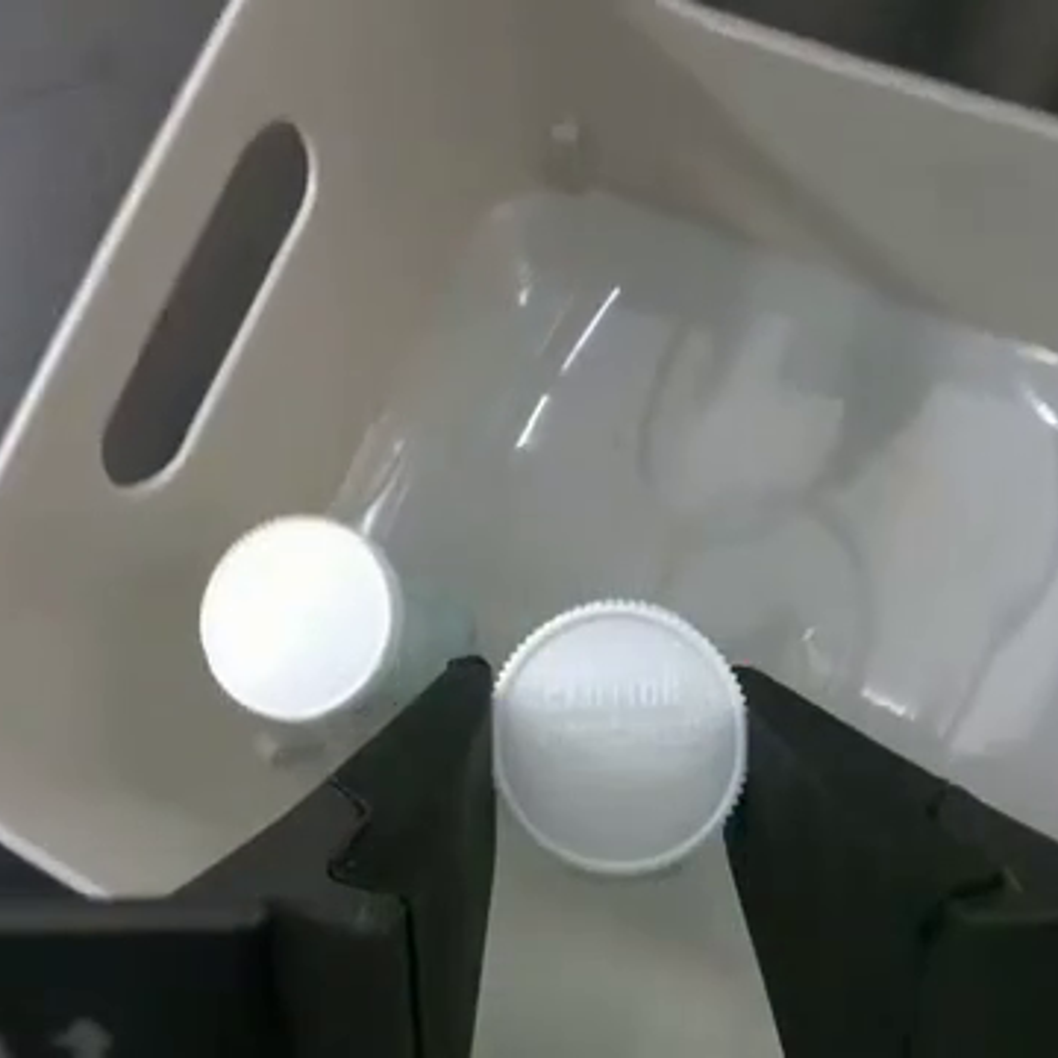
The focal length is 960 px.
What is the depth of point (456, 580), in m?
0.18
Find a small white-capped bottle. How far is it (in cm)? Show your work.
Pixel: (621, 733)
Edge pixels: (618, 601), (618, 877)
Size in the image = 877 - 601 = 276 px
True size: about 2.9 cm
Distance = focal length * true size / size in the image = 960 * 2.9 / 276 = 10.1 cm
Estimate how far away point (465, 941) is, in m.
0.08
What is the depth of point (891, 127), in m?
0.14
